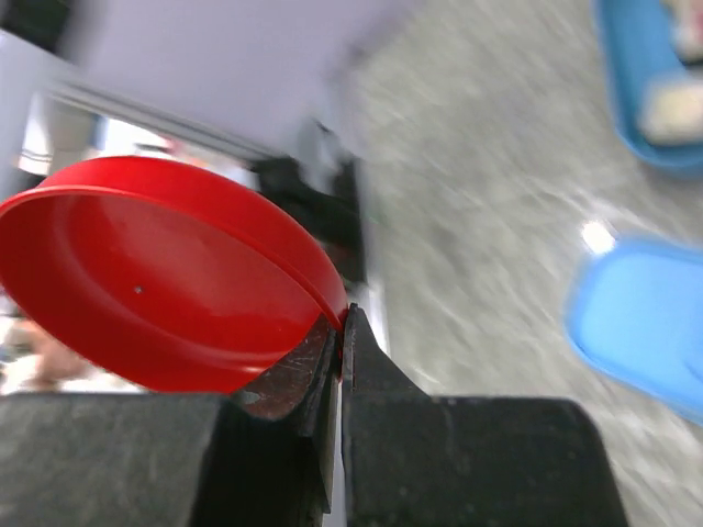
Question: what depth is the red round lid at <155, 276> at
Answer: 16.4 centimetres

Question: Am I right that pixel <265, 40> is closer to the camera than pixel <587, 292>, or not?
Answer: no

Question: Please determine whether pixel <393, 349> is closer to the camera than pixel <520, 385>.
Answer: no

